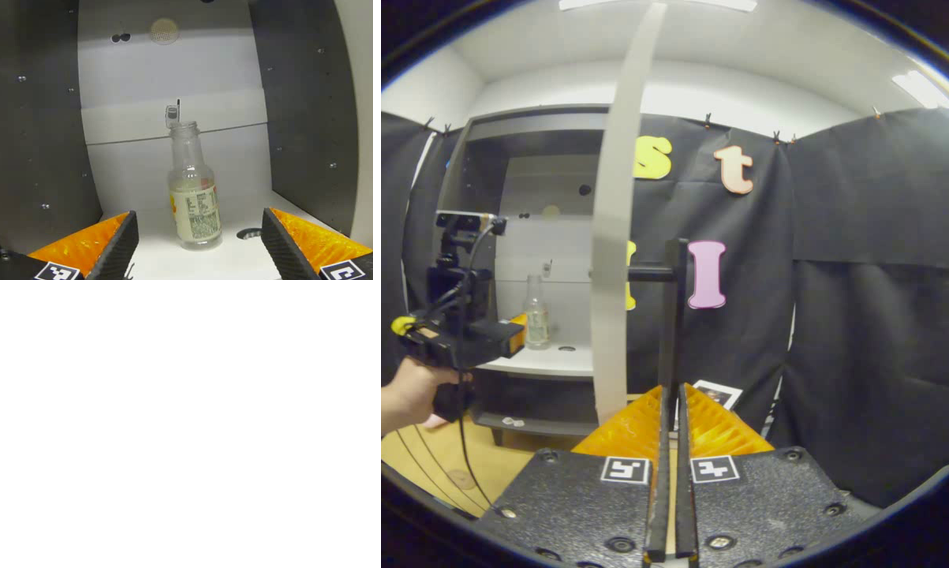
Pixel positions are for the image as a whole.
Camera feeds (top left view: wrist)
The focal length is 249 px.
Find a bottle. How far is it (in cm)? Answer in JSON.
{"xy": [193, 188], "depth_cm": 28.0}
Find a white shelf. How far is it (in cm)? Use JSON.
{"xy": [191, 278], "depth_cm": 21.1}
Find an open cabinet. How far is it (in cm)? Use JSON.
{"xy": [20, 79], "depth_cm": 21.4}
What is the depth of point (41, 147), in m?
0.244
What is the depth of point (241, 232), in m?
0.312
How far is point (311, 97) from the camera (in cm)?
30.1
